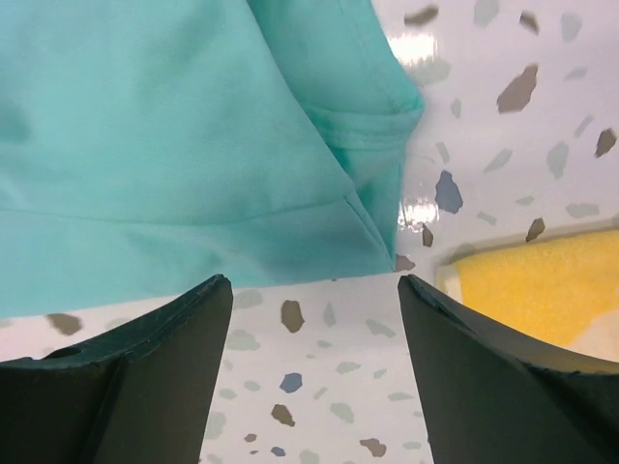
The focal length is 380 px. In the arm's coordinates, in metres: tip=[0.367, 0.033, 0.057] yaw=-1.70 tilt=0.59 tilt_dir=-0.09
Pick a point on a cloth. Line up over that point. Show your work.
Cloth: at (188, 140)
Going straight down, the gripper lands at: (316, 247)
Offset right in the image: about -0.059 m
Offset up in the image: about 0.053 m
Image right, in the arm's axes = (cos(yaw), sin(yaw)) = (cos(-1.70), sin(-1.70)) = (-0.129, -0.992)
Image up, in the arm's axes = (-sin(yaw), cos(yaw)) = (0.992, -0.129)
Move = offset right * image right + offset up * image up = -0.059 * (-0.129, -0.992) + 0.053 * (0.992, -0.129) = (0.060, 0.052) m
Target = tip + move = (0.367, 0.033) + (0.060, 0.052) = (0.427, 0.085) m
Distance to move = sqrt(0.060^2 + 0.052^2) = 0.079 m
Lined up to begin with (within 0.02 m)? 0.079 >= 0.02, so no
